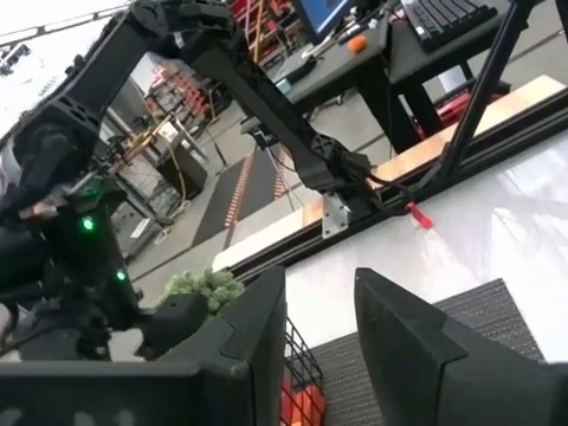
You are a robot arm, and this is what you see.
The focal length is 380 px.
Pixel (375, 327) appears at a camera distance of 8.5 cm.
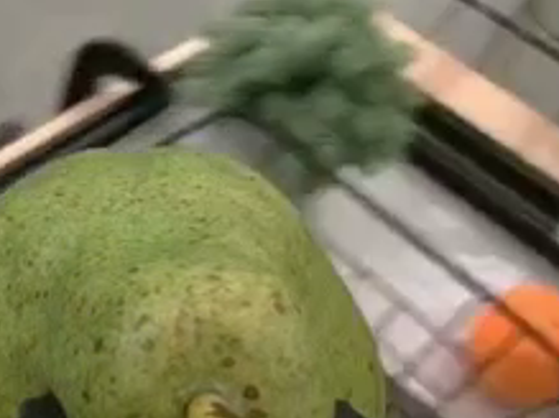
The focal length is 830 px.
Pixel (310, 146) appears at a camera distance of 50.8 cm.
